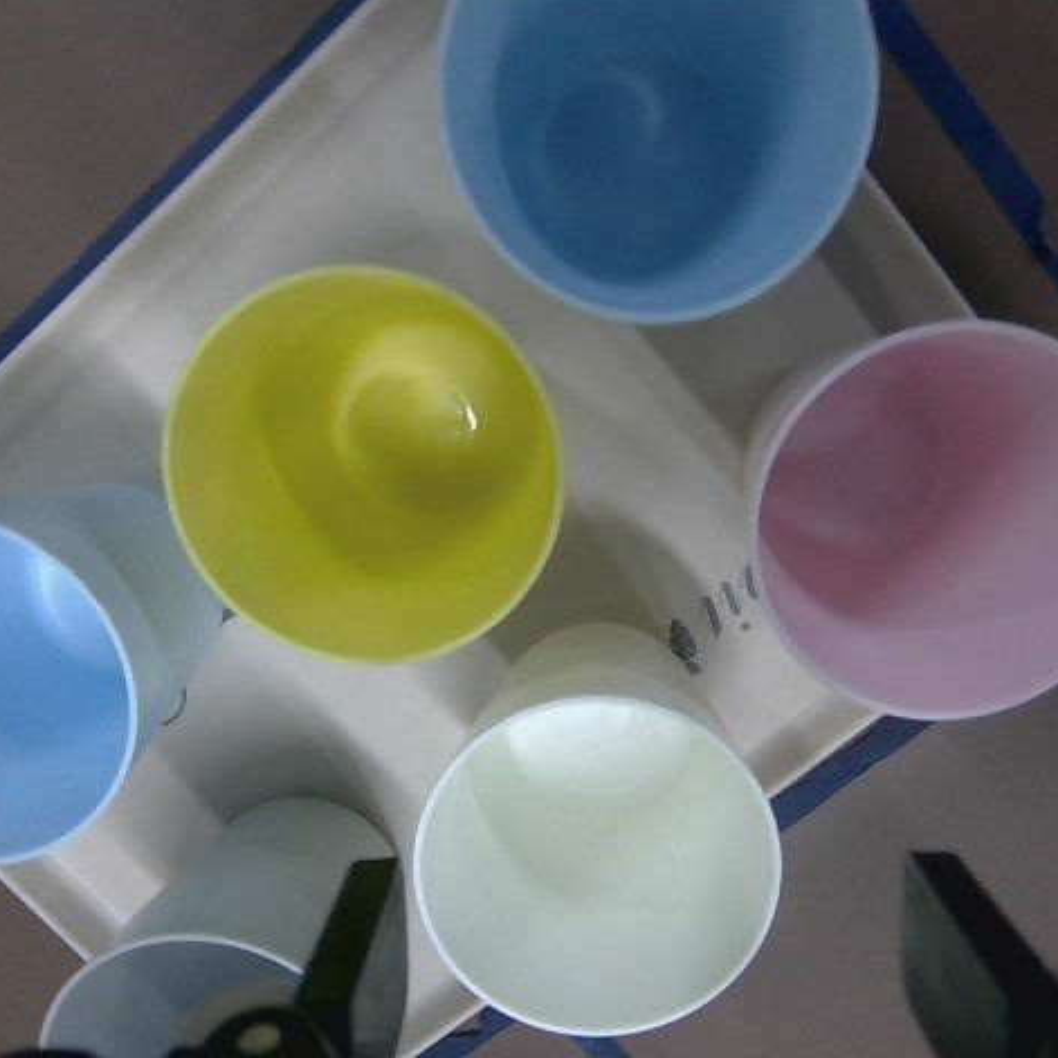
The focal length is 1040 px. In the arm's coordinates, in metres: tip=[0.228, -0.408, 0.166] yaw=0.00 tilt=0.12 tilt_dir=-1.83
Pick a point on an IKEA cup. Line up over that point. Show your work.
IKEA cup: pixel (596, 845)
Spot straight below the gripper: (633, 691)
Gap right in the picture ≈ -0.009 m
Gap up in the picture ≈ -0.060 m
Picture right, in the arm's axes = (cos(yaw), sin(yaw)) = (cos(0.00), sin(0.00)) = (1.000, 0.000)
Picture up, in the arm's axes = (-sin(yaw), cos(yaw)) = (0.000, 1.000)
Move = gap right × picture right + gap up × picture up = -0.009 × (1.000, 0.000) + (-0.060) × (0.000, 1.000) = (-0.009, -0.060) m
Goal = tip + move = (0.228, -0.408) + (-0.009, -0.060) = (0.219, -0.468) m
Distance to move = √((-0.009)² + (-0.060)²) = 0.061 m
Lined up before the move (within 0.02 m)? 0.061 ≥ 0.02, so no
